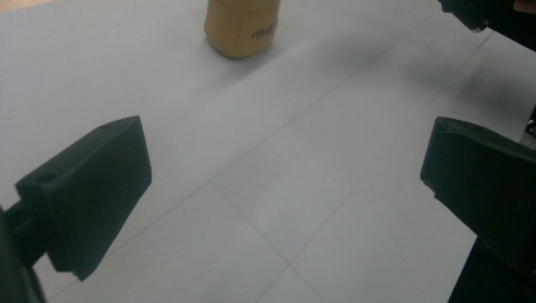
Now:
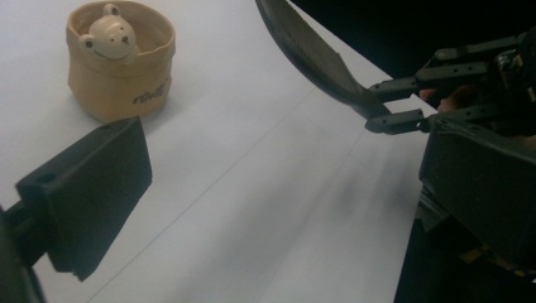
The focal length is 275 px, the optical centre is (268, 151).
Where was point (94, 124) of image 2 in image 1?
[220, 58]
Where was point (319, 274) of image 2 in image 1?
[409, 183]
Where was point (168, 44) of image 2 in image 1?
out of view
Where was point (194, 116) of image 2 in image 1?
[293, 56]
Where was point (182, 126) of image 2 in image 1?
[285, 63]
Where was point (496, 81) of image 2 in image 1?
out of view
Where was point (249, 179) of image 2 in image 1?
[342, 105]
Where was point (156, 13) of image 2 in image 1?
out of view
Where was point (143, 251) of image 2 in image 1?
[261, 144]
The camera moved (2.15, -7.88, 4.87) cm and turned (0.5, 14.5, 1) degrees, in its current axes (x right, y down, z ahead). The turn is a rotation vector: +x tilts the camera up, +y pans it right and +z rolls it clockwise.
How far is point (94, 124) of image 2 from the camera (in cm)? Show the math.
Same point in image 1: (220, 58)
Lens distortion: small
Without the rotation = (220, 58) rotated by (-0.5, -14.5, -1) degrees = (142, 55)
Shift in y = 55 - 124 = -69 px
Pixels from centre = 55 - 151 = -96 px
Depth = (focal length · move down - pixels from centre · move ahead) / shift = (275 · (-7.88) - (-96) · 4.87) / (-69) = (-2167 - (-467.52)) / (-69) = -1699.48 / (-69) = 24.6 cm
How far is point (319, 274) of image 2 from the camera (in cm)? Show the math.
Same point in image 1: (409, 183)
Lens distortion: small
Without the rotation = (409, 183) rotated by (-0.5, -14.5, -1) degrees = (330, 181)
Shift in y = 181 - 274 = -93 px
Pixels from centre = 181 - 151 = 30 px
Depth = (focal length · move down - pixels from centre · move ahead) / shift = (275 · (-7.88) - 30 · 4.87) / (-93) = (-2167 - 146.1) / (-93) = -2313.1 / (-93) = 24.9 cm
